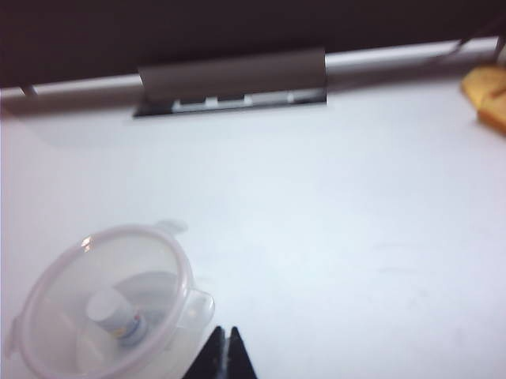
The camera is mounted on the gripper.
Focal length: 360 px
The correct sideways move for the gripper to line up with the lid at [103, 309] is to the left.
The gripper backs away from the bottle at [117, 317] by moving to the right.
